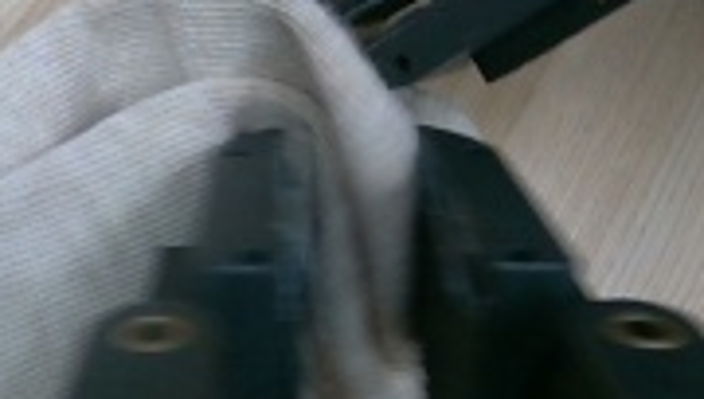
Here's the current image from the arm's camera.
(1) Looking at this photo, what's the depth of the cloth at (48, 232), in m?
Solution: 0.099 m
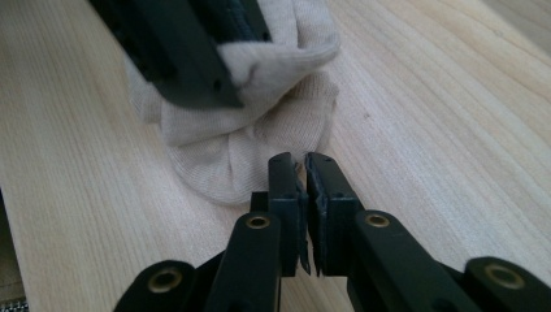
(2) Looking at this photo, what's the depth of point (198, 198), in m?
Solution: 0.119 m
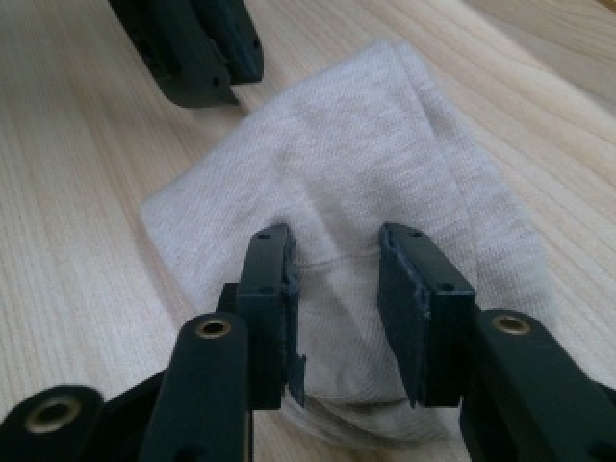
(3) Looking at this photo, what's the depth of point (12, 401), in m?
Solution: 0.113 m
